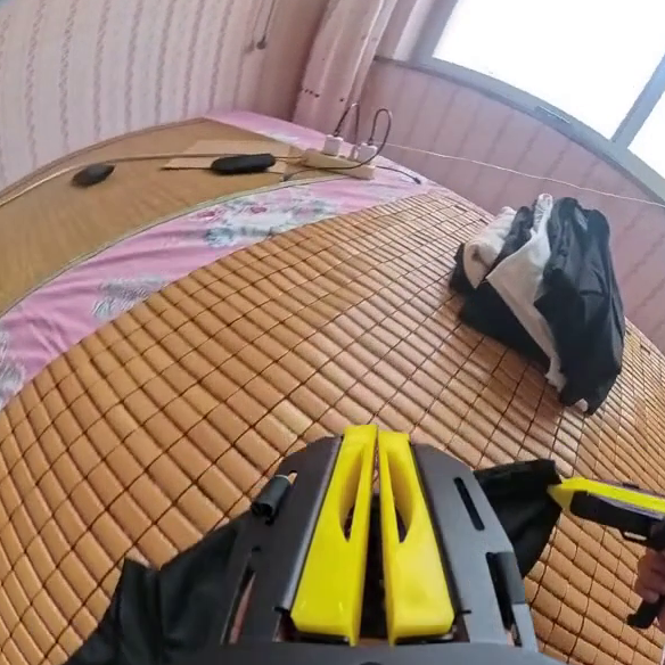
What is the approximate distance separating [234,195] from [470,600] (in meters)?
0.773

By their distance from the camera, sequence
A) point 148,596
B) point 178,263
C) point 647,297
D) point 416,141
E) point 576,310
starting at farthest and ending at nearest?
point 416,141 > point 647,297 > point 178,263 > point 576,310 > point 148,596

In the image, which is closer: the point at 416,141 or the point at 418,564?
the point at 418,564

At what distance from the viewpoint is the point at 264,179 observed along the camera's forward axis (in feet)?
2.545

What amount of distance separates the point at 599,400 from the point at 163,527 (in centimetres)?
61.4

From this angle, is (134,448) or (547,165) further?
(547,165)

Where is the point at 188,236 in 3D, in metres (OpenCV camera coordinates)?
(-0.249, -0.176, 0.540)

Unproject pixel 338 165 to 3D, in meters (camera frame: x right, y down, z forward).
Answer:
(0.004, -0.481, 0.889)

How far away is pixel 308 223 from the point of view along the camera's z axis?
2.064 ft

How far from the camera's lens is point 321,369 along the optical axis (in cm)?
37.4

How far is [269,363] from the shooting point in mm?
366

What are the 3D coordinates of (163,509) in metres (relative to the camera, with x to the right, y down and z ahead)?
(-0.154, 0.140, 0.231)

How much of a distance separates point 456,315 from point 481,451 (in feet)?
0.795

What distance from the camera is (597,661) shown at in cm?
13.7

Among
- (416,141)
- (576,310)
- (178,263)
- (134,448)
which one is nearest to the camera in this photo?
(134,448)

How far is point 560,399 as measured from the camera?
399mm

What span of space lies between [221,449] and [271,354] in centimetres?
12.9

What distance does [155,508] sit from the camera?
23.0cm

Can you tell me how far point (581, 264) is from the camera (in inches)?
15.38

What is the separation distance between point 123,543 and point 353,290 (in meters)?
0.426

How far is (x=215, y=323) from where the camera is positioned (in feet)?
1.306

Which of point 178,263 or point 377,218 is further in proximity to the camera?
point 377,218

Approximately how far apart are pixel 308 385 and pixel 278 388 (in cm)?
3.3
